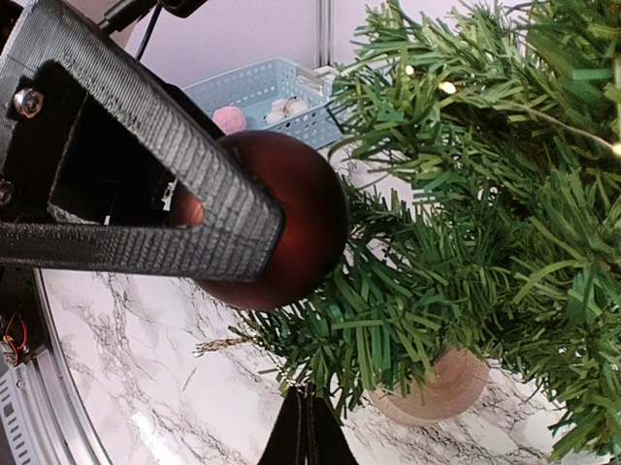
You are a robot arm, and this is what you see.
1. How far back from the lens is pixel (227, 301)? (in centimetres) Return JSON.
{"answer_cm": 8.3}
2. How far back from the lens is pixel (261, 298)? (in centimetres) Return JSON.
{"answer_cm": 7.9}
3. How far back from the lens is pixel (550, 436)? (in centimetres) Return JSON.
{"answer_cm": 23.0}
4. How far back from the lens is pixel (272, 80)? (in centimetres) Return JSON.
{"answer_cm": 60.0}
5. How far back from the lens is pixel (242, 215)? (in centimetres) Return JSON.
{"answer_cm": 6.2}
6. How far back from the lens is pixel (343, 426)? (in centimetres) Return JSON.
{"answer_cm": 26.5}
